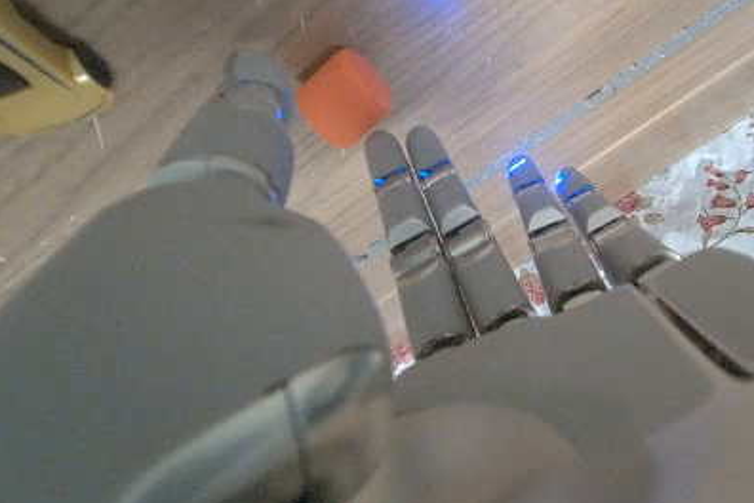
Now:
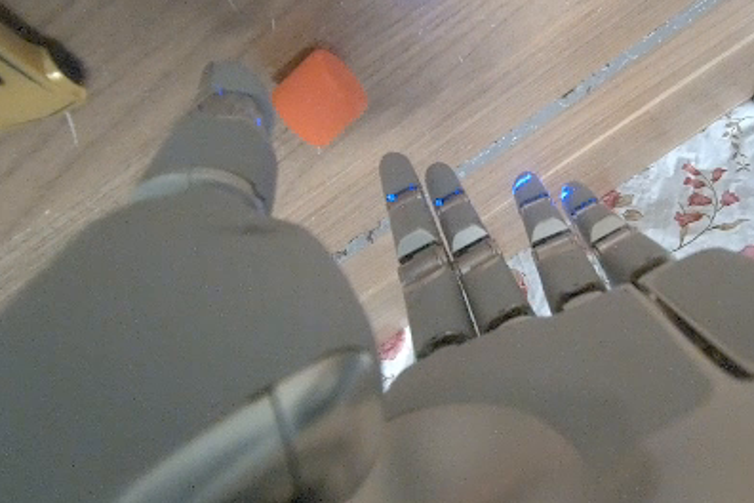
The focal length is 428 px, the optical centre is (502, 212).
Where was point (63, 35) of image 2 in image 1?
[91, 36]
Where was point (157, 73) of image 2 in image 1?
[184, 75]
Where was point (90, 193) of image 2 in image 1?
[115, 198]
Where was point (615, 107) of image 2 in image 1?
[640, 108]
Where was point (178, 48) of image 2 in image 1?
[205, 49]
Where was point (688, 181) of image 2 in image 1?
[710, 183]
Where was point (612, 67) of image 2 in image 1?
[639, 67]
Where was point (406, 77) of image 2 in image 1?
[433, 77]
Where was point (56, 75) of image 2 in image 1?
[83, 78]
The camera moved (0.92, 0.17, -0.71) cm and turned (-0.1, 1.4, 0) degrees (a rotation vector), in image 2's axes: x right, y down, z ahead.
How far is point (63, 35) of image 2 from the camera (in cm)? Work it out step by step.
In image 1: (91, 36)
Lens distortion: small, but non-square pixels can throw off triangulation
Depth ≈ 12.3 cm
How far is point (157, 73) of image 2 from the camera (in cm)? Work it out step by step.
In image 1: (184, 75)
Lens distortion: small, but non-square pixels can throw off triangulation
Depth ≈ 14.5 cm
